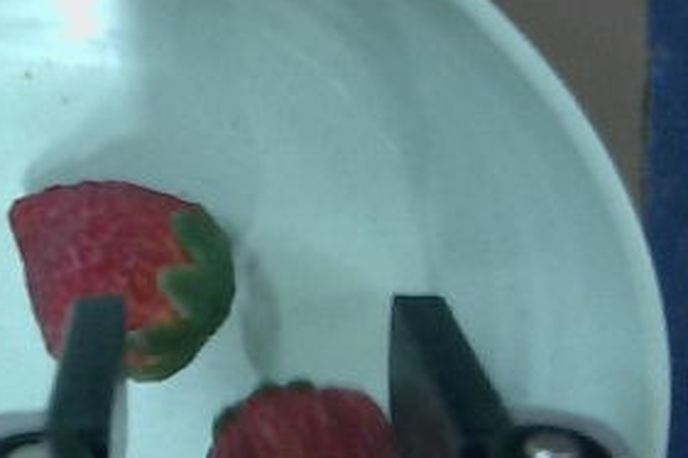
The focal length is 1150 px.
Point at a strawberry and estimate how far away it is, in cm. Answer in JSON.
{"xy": [126, 241], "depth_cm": 16.8}
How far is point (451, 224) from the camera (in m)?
0.18
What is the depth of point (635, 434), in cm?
17.6
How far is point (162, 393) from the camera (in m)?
0.20
